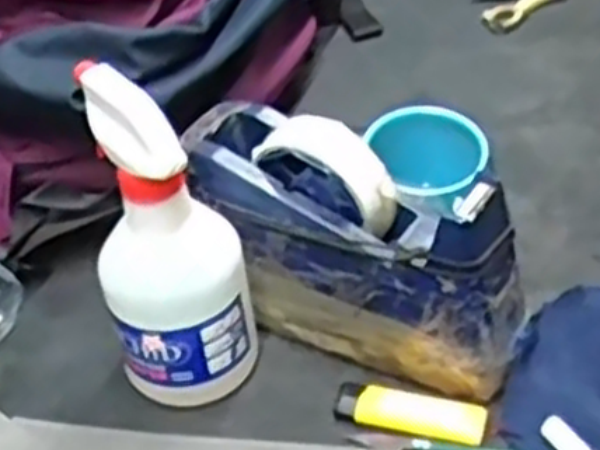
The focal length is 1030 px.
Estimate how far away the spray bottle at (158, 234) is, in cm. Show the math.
Endpoints: (114, 67), (172, 408)
Actual size ~ 18.7 cm
Size in pixels = sqrt((172 - 114)**2 + (408 - 67)**2) = 346 px
Depth = focal length * actual size / size in pixels = 1030 * 18.7 / 346 = 55.7 cm
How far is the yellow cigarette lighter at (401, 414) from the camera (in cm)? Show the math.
Endpoints: (336, 398), (485, 429)
Actual size ~ 8.3 cm
Size in pixels = sqrt((485 - 336)**2 + (429 - 398)**2) = 152 px
Depth = focal length * actual size / size in pixels = 1030 * 8.3 / 152 = 56.2 cm
